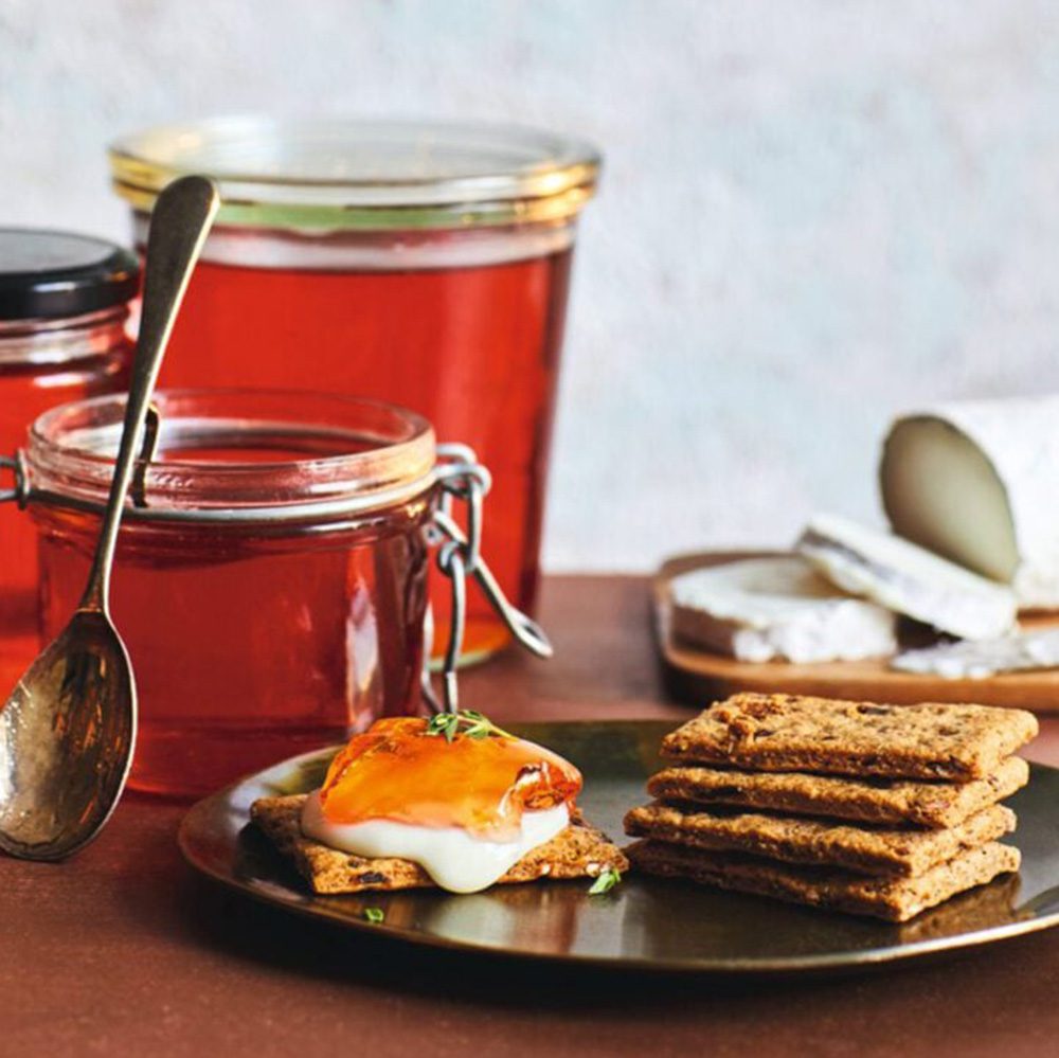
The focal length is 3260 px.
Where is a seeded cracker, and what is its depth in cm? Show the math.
Location: (819, 839)
Endpoints: (625, 826), (1012, 829)
Apparent span = sqrt((1012 - 625)^2 + (829 - 826)^2) = 387 px
Real span ≈ 7.0 cm
Distance = focal length * real span / apparent span = 3260 * 7.0 / 387 = 59.0 cm
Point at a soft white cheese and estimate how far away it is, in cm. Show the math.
Location: (435, 844)
Endpoints: (302, 831), (562, 829)
Apparent span = sqrt((562 - 302)^2 + (831 - 829)^2) = 260 px
Real span ≈ 4.7 cm
Distance = focal length * real span / apparent span = 3260 * 4.7 / 260 = 58.9 cm
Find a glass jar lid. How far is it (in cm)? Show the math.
Location: (364, 172)
Endpoints: (110, 163), (593, 180)
Apparent span = sqrt((593 - 110)^2 + (180 - 163)^2) = 483 px
Real span ≈ 10.9 cm
Distance = focal length * real span / apparent span = 3260 * 10.9 / 483 = 73.6 cm
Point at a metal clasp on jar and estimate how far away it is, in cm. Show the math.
Location: (467, 565)
Endpoints: (456, 444), (459, 706)
Apparent span = sqrt((459 - 456)^2 + (706 - 444)^2) = 262 px
Real span ≈ 5.5 cm
Distance = focal length * real span / apparent span = 3260 * 5.5 / 262 = 68.4 cm
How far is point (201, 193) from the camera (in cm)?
64.7
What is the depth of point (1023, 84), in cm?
97.4
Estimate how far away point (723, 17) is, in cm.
95.6
